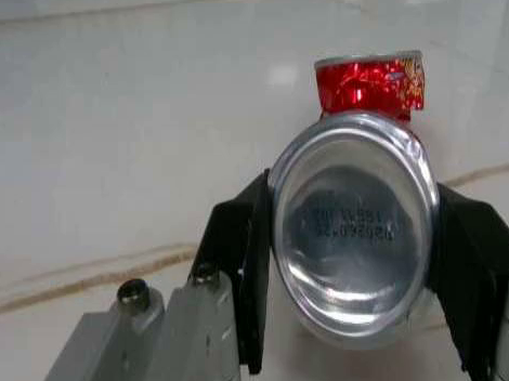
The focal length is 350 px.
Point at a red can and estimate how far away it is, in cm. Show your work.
Location: (384, 84)
Edge pixels: (318, 93), (423, 84)
Apparent span = √((423 - 318)² + (93 - 84)²) = 105 px
Physical span ≈ 4.9 cm
Distance from the camera = focal length × physical span / apparent span = 350 × 4.9 / 105 = 16.3 cm
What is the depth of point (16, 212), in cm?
19.7
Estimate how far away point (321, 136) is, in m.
0.118
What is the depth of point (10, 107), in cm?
27.6
